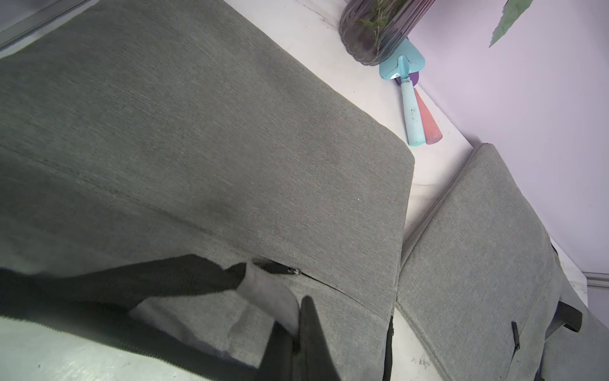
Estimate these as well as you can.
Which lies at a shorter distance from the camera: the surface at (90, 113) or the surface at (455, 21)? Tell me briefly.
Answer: The surface at (90, 113).
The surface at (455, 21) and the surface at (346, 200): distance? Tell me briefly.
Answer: About 37.8 centimeters.
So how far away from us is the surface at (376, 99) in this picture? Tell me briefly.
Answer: Looks like 36.4 centimeters.
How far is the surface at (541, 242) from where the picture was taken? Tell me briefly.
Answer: 40.0 centimeters from the camera.
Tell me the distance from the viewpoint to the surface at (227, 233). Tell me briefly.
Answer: It's 18.3 centimeters away.
